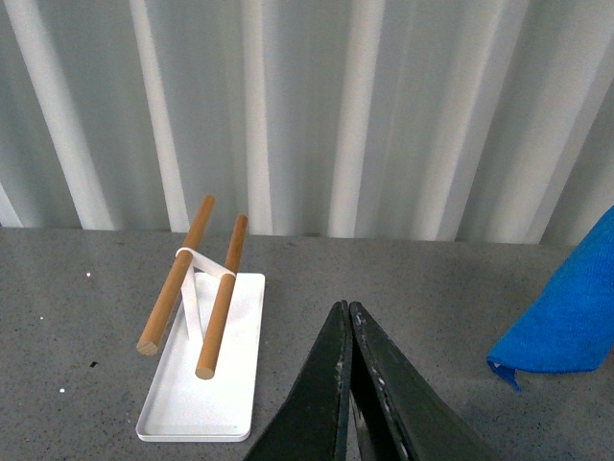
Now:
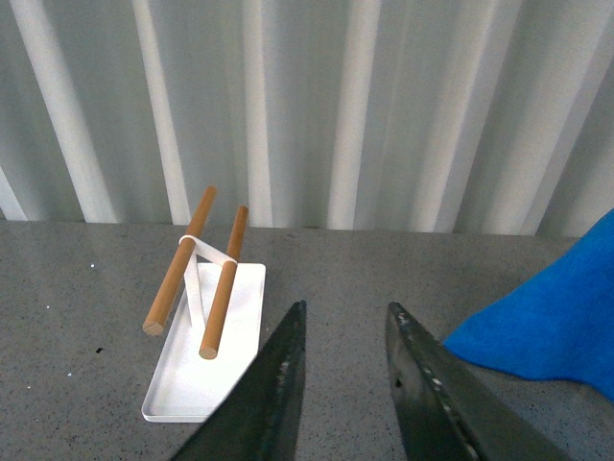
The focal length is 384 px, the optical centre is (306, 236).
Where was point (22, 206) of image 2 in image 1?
[17, 213]
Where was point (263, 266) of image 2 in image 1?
[262, 276]
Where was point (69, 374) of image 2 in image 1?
[62, 389]
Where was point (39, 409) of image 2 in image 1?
[30, 428]
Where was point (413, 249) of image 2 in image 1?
[415, 258]
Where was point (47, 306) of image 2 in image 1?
[41, 318]
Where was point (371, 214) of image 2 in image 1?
[373, 222]
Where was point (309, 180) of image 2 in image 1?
[310, 187]
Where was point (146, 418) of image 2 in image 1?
[140, 437]
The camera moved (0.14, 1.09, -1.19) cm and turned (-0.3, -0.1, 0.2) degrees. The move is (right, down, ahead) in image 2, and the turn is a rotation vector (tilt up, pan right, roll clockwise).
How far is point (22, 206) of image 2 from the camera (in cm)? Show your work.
Match in image 1: (17, 213)
Lens distortion: small
Corrected for the turn = (17, 213) rotated by (0.3, 0.1, -0.2) degrees = (18, 212)
Parallax in y = 212 - 206 = 6 px, too small to triangulate
Depth by eye: about 66.1 cm
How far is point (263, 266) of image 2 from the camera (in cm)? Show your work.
Match in image 1: (262, 276)
Lens distortion: small
Corrected for the turn = (262, 276) rotated by (0.3, 0.1, -0.2) degrees = (263, 274)
Parallax in y = 274 - 266 = 8 px, too small to triangulate
Depth by eye: about 57.6 cm
